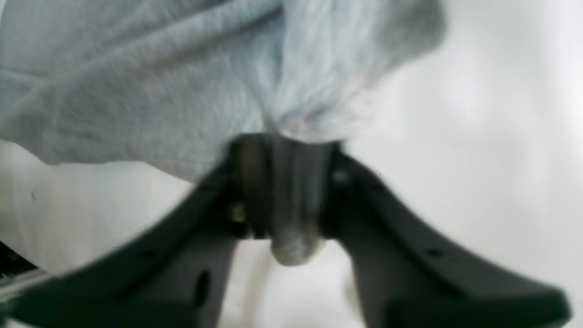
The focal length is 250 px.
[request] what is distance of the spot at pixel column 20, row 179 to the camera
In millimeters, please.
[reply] 309 mm
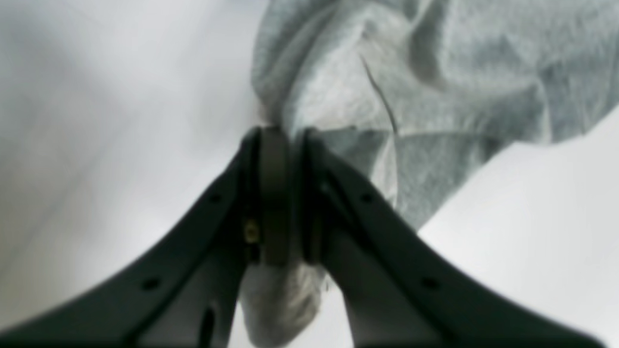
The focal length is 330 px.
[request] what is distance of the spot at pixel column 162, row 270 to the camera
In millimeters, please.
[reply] 60 mm
